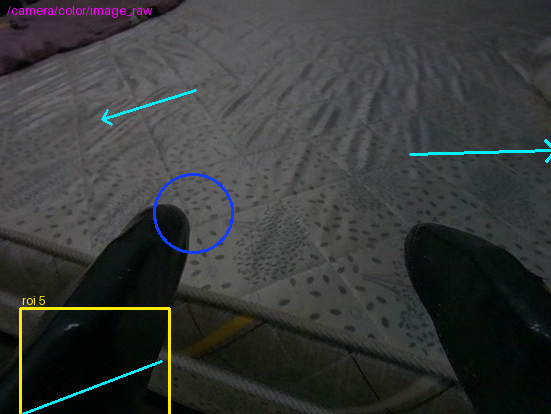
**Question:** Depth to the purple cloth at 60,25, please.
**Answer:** Its depth is about 90.0 cm.

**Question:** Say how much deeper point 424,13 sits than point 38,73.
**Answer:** My estimate is 30.3 cm.

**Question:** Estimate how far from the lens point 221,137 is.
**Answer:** That's 48.7 cm.

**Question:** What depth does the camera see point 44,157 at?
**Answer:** About 46.1 cm from the camera.

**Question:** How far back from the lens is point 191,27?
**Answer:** Maybe 94.2 cm.

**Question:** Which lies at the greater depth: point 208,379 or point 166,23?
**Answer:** Point 166,23, I'd say.

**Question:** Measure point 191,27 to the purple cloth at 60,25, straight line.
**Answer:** About 33.0 cm apart.

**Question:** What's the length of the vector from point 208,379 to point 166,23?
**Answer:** Straight line: 97.8 cm.

